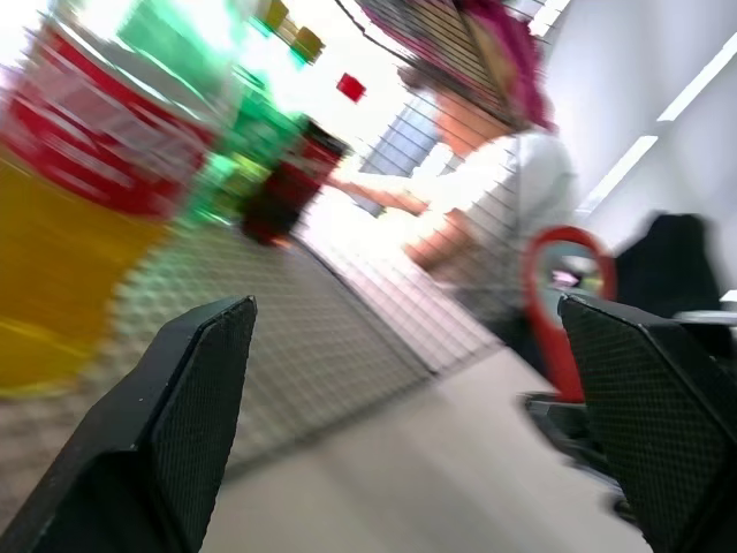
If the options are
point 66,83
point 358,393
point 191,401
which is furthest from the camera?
point 358,393

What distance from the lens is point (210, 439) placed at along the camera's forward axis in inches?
2.90

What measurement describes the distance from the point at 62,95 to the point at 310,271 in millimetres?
302

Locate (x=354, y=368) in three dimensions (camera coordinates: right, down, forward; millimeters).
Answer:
(-10, 61, 309)

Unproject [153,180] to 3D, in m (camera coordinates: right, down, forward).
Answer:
(-0.065, -0.030, 0.137)

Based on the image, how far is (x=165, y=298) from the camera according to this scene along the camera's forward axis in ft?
0.800

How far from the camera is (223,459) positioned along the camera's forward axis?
81 millimetres

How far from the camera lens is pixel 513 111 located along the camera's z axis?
297 mm

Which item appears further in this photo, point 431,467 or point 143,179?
point 431,467

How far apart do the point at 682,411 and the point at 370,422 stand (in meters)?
0.220

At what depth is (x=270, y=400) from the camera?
22.9 cm

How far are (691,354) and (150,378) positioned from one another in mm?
79

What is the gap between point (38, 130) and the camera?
12.2 centimetres

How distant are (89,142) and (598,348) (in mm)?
137

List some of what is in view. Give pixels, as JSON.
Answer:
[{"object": "bottle", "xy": [69, 229]}]

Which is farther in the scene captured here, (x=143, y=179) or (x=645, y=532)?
(x=143, y=179)

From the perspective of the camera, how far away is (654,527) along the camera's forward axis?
0.225 ft

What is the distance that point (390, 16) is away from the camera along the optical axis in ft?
0.952
